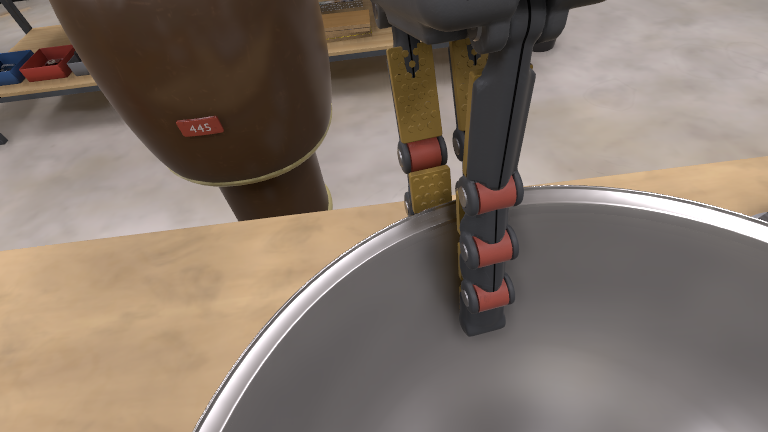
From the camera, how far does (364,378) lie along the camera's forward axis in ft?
0.597

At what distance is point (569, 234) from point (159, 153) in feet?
2.176

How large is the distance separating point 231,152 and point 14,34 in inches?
154.94

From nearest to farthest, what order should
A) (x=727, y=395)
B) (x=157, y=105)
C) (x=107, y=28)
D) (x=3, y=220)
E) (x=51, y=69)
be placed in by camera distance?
1. (x=727, y=395)
2. (x=107, y=28)
3. (x=157, y=105)
4. (x=3, y=220)
5. (x=51, y=69)

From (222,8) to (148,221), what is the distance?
4.957 ft

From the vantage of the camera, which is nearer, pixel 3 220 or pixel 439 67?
pixel 3 220

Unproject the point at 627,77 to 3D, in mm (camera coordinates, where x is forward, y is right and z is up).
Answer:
(2103, 1299, 739)

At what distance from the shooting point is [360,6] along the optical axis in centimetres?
226.2

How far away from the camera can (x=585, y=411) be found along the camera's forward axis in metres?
0.206

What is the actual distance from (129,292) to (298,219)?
21.2cm

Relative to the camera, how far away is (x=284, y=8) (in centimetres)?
54.0

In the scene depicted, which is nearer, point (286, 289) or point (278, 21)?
point (286, 289)

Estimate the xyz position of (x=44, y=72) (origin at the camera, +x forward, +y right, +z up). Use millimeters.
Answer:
(1973, -1699, 718)

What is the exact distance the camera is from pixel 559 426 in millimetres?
210

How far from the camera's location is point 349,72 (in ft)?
7.760

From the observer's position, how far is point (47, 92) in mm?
1975

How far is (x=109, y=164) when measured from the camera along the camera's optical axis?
199.2 cm

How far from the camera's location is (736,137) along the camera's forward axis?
175.0 centimetres

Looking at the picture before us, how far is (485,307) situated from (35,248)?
0.614 metres

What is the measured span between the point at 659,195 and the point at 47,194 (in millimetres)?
2438

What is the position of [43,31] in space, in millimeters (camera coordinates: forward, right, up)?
(2408, -2080, 1127)

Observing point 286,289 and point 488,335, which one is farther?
point 286,289

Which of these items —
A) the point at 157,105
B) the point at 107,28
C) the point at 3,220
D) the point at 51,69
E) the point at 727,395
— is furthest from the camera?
the point at 51,69
